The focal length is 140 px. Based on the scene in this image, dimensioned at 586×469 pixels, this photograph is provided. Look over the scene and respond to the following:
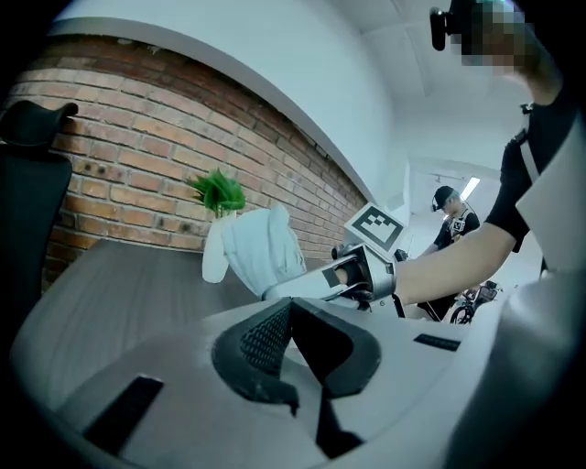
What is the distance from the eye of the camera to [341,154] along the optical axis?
699mm

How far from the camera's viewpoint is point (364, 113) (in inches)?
30.62

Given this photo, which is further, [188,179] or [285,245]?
[188,179]

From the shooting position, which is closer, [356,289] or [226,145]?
[356,289]

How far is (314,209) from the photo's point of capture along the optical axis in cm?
87.2

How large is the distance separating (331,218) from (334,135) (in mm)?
584

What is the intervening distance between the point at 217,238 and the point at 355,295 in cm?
33.0

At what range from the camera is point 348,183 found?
107.3cm

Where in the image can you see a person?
[455,219]

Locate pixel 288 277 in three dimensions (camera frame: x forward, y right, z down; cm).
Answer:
(14.3, -0.4, 4.8)

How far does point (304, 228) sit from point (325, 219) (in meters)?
0.219

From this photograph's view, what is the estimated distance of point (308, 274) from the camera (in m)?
0.129

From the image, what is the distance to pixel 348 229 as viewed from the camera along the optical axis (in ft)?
0.481

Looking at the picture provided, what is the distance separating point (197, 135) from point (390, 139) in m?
1.920

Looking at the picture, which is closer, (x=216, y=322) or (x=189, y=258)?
(x=216, y=322)

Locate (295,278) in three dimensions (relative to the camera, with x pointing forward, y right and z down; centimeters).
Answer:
(12.8, 0.2, 4.4)

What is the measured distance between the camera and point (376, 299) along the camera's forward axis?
12.1 cm

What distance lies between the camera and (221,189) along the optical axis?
10.59 inches

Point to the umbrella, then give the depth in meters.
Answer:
[262,249], 0.156 meters
